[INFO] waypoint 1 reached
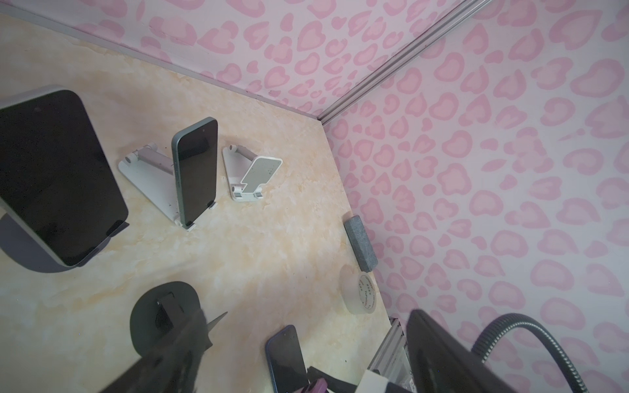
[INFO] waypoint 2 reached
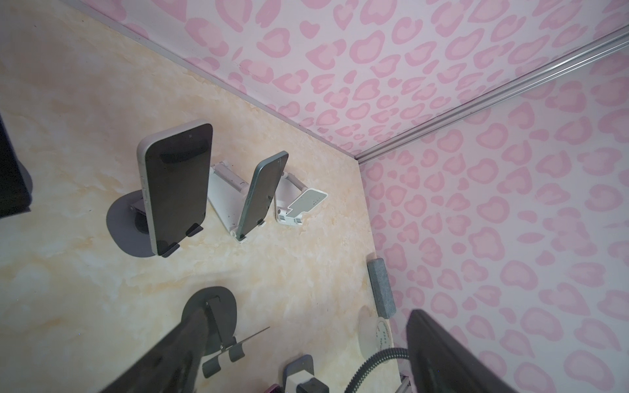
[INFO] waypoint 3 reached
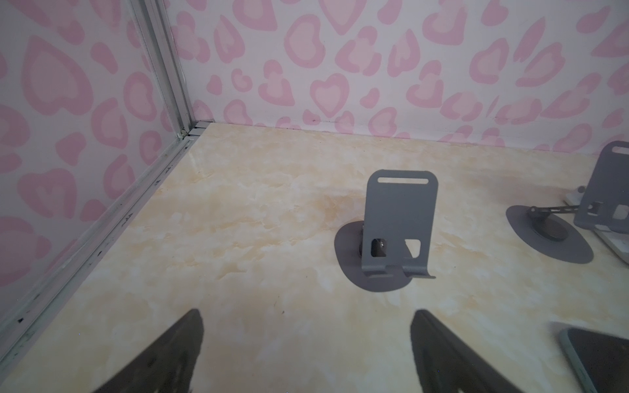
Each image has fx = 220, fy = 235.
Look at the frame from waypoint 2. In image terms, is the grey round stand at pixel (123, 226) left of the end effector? yes
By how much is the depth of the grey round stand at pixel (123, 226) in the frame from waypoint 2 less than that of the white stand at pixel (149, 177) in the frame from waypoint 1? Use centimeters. 5.5 cm
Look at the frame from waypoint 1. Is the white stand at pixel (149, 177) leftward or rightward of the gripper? left
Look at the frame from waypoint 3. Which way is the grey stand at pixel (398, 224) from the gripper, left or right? right
